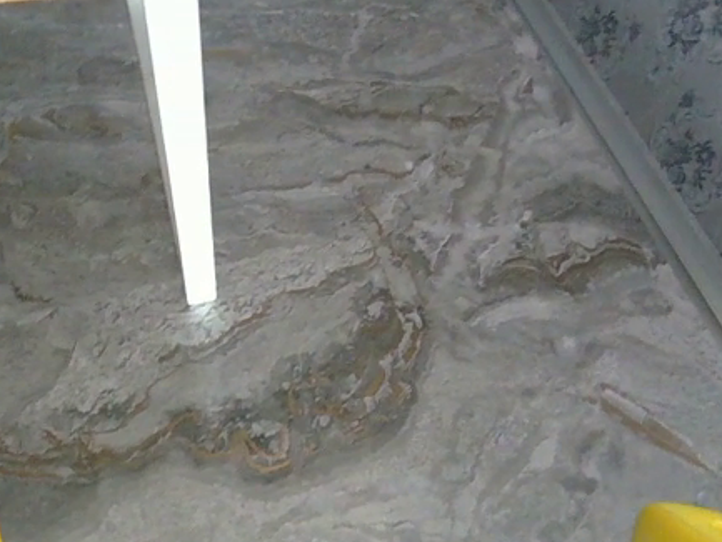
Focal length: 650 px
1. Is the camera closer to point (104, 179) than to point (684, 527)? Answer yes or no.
no
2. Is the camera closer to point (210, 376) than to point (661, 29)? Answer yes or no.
yes
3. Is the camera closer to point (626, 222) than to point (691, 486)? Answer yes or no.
no
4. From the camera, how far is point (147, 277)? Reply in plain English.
It's 27.6 centimetres away.
